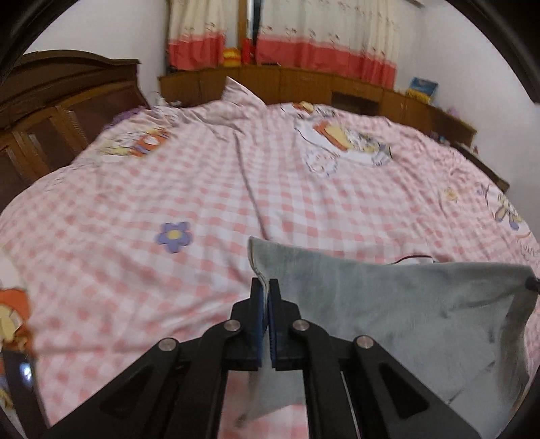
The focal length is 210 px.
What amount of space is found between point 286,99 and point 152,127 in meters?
1.596

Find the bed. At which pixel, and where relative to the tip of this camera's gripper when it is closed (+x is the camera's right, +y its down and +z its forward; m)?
(169, 169), offset (-0.193, -0.164, 0.260)

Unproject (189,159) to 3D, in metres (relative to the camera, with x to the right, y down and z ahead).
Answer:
(-0.161, -0.160, 0.428)

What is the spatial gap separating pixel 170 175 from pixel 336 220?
1.043 ft

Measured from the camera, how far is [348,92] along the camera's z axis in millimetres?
1606

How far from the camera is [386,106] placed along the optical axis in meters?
1.628

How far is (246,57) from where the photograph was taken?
153.1 centimetres

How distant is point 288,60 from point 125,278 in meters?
2.365

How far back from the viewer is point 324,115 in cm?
80.8

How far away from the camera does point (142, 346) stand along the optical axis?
0.170 m

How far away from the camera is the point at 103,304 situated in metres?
0.190

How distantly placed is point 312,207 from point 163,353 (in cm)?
30.1

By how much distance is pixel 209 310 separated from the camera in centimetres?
21.9

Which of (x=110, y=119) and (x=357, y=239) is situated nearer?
(x=357, y=239)

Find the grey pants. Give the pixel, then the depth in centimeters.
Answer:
[387,304], 18.5 centimeters

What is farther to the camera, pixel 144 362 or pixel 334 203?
pixel 334 203

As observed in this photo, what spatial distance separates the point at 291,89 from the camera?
1.613 m

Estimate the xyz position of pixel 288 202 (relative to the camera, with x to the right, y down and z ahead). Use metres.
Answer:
(0.043, -0.045, 0.325)
